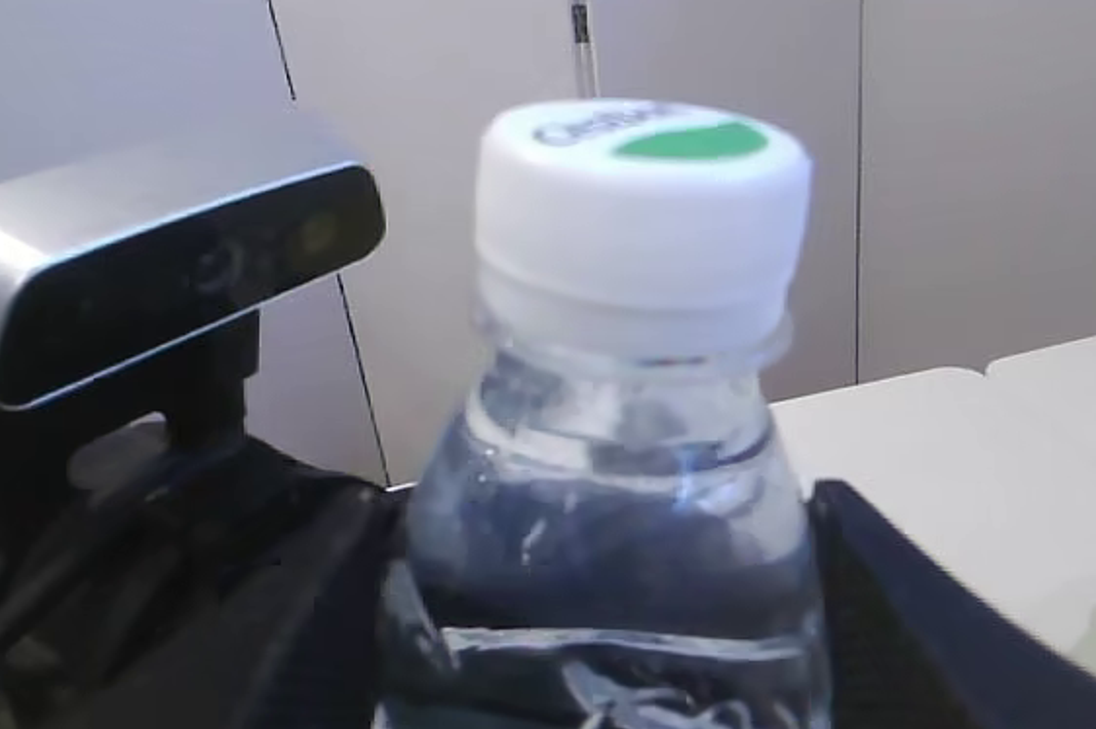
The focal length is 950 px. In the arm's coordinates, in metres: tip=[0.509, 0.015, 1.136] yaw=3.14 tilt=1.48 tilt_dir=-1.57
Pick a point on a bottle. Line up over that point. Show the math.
Bottle: pixel (603, 644)
Spot straight below the gripper: (587, 510)
Error right in the picture ≈ 0.001 m
Error up in the picture ≈ -0.024 m
Picture right, in the arm's axes = (cos(yaw), sin(yaw)) = (cos(3.14), sin(3.14)) = (-1.000, 0.002)
Picture up, in the arm's axes = (-sin(yaw), cos(yaw)) = (-0.002, -1.000)
Move = error right × picture right + error up × picture up = 0.001 × (-1.000, 0.002) + (-0.024) × (-0.002, -1.000) = (-0.001, 0.024) m
New position = tip + move = (0.509, 0.015) + (-0.001, 0.024) = (0.508, 0.039) m
Length of the move = √((-0.001)² + 0.024²) = 0.024 m
Lined up already (within 0.02 m)? 0.024 ≥ 0.02, so no
